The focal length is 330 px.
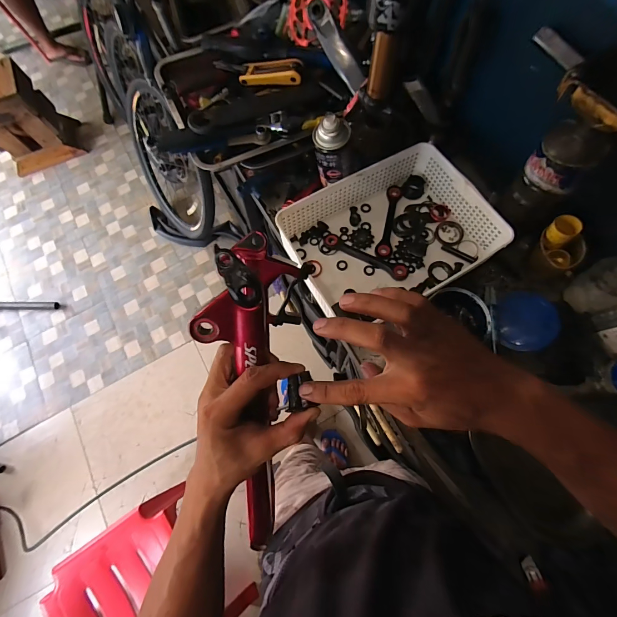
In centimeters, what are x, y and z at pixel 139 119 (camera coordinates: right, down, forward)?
(-74.8, -83.4, 144.2)

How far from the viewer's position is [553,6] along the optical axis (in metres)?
0.411

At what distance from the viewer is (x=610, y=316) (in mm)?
504

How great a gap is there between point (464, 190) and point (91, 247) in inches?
72.32

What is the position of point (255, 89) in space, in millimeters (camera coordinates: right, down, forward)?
(-107, -442, 658)

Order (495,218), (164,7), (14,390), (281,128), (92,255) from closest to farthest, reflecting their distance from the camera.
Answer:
(495,218)
(281,128)
(164,7)
(14,390)
(92,255)

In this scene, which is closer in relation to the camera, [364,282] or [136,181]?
[364,282]

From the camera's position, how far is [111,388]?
147.7 cm

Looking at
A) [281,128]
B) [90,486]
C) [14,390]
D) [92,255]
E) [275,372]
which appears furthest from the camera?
[92,255]

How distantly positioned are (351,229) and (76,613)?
118.1 cm

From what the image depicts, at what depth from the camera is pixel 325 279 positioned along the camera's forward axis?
0.597m

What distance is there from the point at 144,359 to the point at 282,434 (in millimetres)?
1418

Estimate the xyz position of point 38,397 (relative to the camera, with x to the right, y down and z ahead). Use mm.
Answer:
(-1237, 408, 1492)

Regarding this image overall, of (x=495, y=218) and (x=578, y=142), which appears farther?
(x=495, y=218)

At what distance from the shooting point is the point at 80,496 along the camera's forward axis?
132.5 centimetres

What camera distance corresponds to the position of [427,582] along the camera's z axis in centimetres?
26.5

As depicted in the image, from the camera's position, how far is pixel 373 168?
588 mm

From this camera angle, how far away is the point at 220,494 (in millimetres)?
297

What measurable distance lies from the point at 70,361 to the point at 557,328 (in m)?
1.826

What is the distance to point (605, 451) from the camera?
10.43 inches

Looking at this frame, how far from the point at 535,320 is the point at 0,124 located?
235.0cm

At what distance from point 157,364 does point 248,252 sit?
127.7 centimetres

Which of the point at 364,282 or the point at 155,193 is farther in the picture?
the point at 155,193
